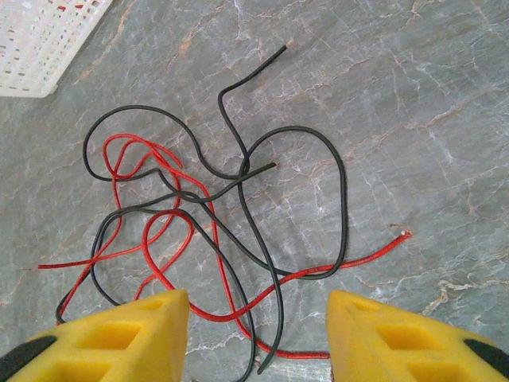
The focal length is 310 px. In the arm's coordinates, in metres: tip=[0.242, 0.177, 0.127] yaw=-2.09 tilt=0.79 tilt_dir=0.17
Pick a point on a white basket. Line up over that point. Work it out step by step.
White basket: at (43, 32)
Going straight down, the gripper lands at: (359, 267)
Error right in the image: about -0.298 m
Error up in the image: about 0.227 m
Image right, in the arm's axes = (cos(yaw), sin(yaw)) = (cos(-2.09), sin(-2.09)) = (-0.496, -0.868)
Image up, in the arm's axes = (-sin(yaw), cos(yaw)) = (0.868, -0.496)
Move = error right * image right + error up * image up = -0.298 * (-0.496, -0.868) + 0.227 * (0.868, -0.496) = (0.345, 0.146) m
New position = tip + move = (0.242, 0.177) + (0.345, 0.146) = (0.587, 0.323) m
Length of the move = sqrt(0.345^2 + 0.146^2) = 0.375 m
Lined up before moving (within 0.02 m)? 0.375 >= 0.02, so no
